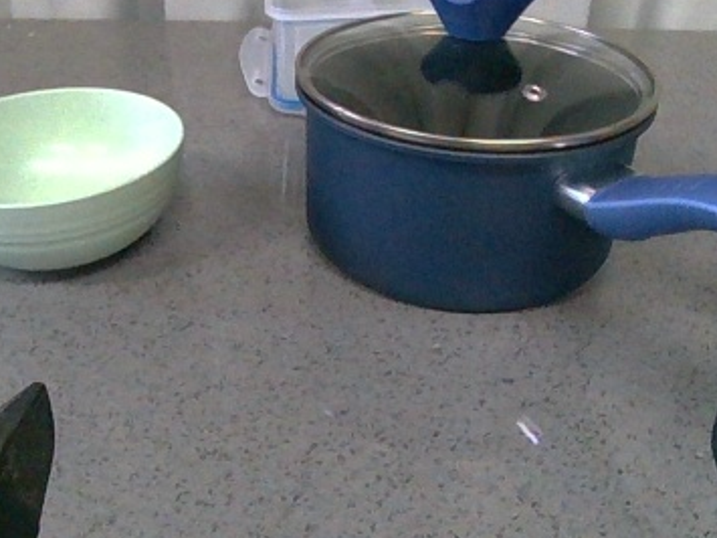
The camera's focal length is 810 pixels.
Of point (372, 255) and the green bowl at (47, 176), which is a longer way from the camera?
The green bowl at (47, 176) is the more distant one.
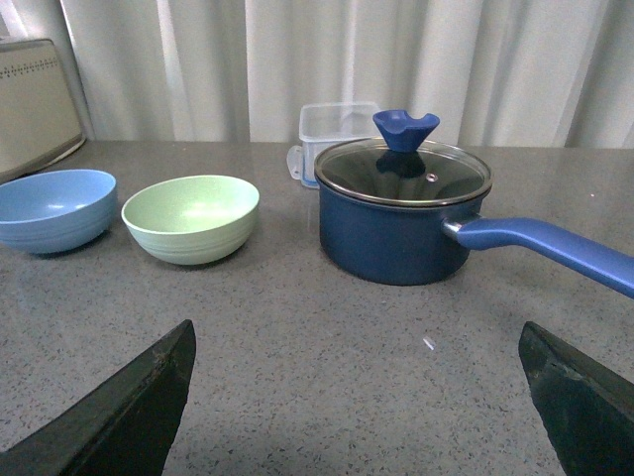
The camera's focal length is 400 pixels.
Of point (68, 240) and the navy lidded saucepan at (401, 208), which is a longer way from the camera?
Point (68, 240) is the more distant one.
